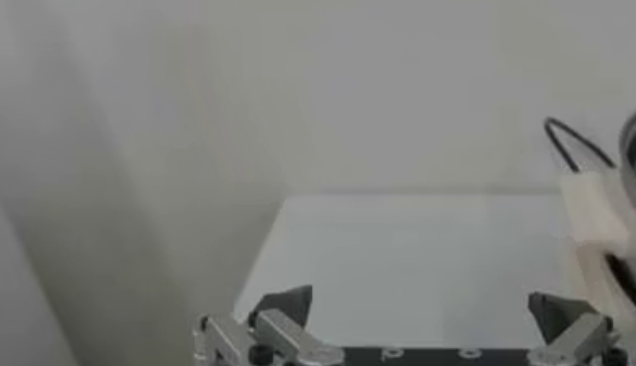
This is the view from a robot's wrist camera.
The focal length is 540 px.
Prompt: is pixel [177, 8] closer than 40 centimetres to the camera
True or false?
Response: False.

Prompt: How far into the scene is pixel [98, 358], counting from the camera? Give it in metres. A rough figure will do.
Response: 0.99 metres.

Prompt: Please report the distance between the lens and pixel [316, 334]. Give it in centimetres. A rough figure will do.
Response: 52 centimetres.

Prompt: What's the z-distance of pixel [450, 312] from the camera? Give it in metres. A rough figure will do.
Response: 0.52 metres.

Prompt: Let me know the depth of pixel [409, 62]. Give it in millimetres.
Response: 625 millimetres.

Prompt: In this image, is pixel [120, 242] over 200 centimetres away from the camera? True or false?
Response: False.

